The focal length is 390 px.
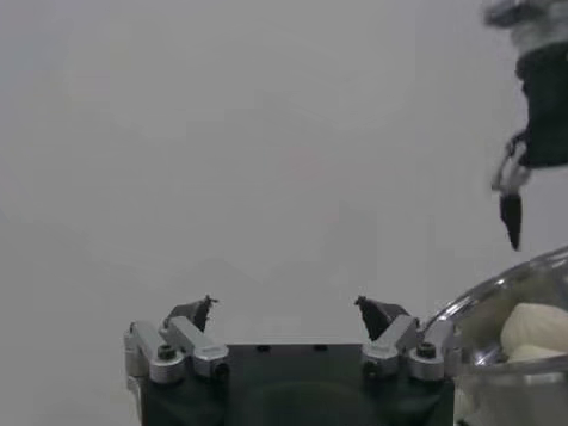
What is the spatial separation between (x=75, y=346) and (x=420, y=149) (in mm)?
694

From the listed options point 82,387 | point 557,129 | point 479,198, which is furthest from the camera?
point 479,198

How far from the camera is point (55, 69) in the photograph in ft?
2.21

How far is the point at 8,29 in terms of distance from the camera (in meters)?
0.67

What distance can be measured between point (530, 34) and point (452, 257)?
398mm

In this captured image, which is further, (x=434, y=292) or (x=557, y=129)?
(x=434, y=292)

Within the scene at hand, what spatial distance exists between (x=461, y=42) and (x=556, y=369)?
69.3cm

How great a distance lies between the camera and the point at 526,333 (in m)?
0.42

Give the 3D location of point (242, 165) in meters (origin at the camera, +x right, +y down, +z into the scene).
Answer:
(-0.074, -0.084, 0.694)

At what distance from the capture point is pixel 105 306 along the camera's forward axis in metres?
0.64

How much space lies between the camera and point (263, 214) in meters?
0.69

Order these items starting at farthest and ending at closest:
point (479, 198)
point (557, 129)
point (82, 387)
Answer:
point (479, 198)
point (82, 387)
point (557, 129)

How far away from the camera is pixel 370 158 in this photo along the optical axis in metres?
0.72

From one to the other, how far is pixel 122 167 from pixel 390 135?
48.3cm

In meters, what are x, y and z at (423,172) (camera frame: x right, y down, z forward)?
(0.252, -0.073, 0.732)

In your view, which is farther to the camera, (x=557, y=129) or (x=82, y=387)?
(x=82, y=387)

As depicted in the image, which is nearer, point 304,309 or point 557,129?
point 557,129

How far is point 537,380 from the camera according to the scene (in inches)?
10.40

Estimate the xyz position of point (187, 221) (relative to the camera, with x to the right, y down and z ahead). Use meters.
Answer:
(-0.166, 0.015, 0.672)

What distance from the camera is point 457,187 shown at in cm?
73.4

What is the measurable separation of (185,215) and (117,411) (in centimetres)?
34.2

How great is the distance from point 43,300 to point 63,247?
9.3cm

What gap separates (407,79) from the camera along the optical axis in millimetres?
752
